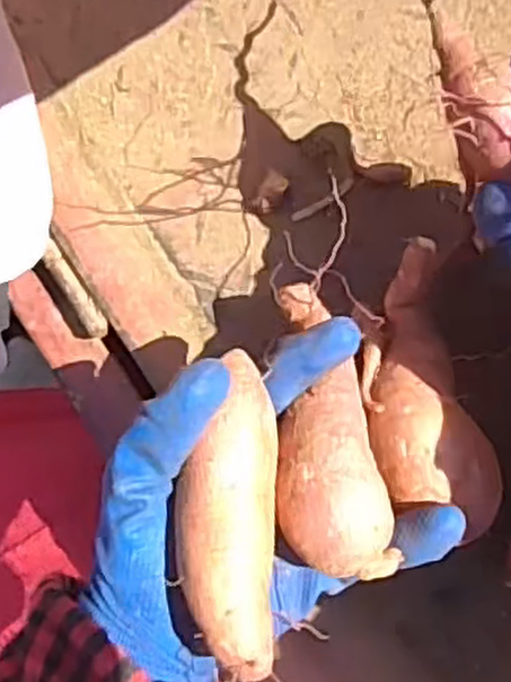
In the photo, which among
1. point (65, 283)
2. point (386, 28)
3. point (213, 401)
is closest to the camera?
point (213, 401)

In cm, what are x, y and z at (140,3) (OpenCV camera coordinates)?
(-6.0, -18.0, 44.7)

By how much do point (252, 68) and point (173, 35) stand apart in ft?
0.154

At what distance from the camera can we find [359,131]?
0.424 meters

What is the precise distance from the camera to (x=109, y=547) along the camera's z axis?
0.327m

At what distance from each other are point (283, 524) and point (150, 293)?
17.6cm

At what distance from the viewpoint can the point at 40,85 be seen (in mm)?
457

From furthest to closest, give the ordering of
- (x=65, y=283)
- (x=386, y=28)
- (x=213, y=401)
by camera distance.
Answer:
1. (x=65, y=283)
2. (x=386, y=28)
3. (x=213, y=401)

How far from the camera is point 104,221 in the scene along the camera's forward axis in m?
0.457

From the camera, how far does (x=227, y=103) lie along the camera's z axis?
0.438m

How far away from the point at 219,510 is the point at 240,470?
0.68 inches

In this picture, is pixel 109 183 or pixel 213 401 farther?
pixel 109 183

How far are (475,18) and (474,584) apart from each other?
285 millimetres

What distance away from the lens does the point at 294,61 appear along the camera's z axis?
42.9cm

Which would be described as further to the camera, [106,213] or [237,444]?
[106,213]

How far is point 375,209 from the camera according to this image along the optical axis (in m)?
0.424

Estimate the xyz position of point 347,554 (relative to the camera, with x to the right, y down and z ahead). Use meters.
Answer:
(0.035, 0.080, 0.312)

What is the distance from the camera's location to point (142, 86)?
447 mm

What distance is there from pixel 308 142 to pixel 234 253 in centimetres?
6.9

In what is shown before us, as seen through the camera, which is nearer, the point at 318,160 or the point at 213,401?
the point at 213,401

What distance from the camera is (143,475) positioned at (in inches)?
12.66

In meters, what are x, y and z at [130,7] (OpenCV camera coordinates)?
(-0.066, -0.179, 0.449)

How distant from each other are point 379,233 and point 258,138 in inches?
3.17
